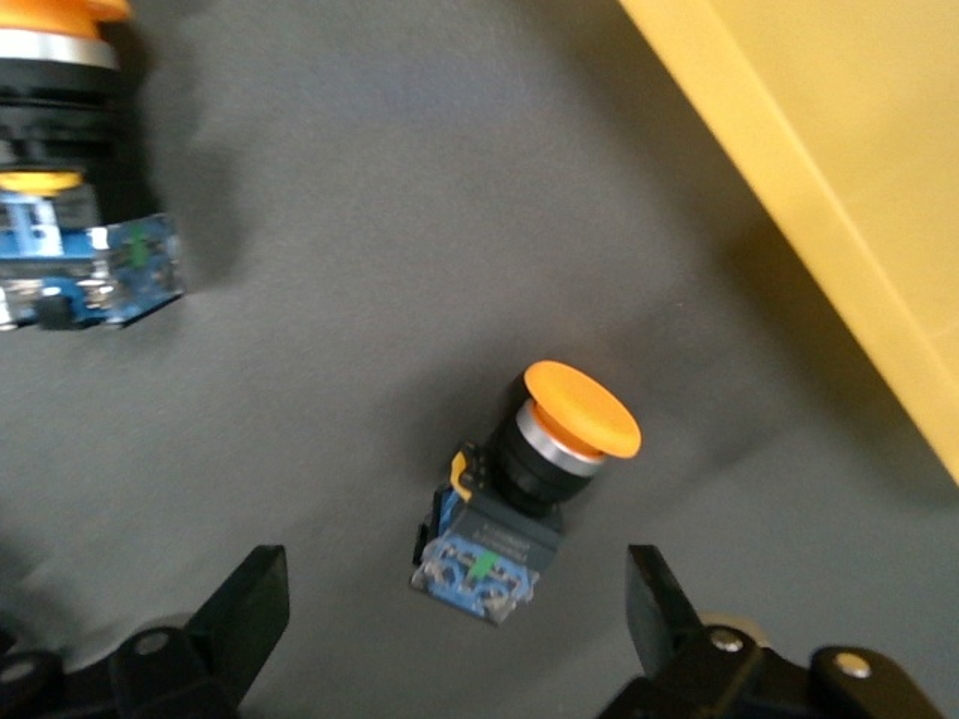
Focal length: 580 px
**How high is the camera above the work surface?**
The camera is at 171 mm.

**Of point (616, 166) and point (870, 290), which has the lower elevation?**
Point (616, 166) is lower.

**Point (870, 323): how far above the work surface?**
Its height is 30 mm.

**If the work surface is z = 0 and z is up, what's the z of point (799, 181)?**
It's 32 mm up.

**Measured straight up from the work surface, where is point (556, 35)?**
It's 0 mm up.

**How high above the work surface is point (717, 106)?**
It's 29 mm up.

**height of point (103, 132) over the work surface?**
Its height is 21 mm.

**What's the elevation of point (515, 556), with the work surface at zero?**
It's 24 mm up.

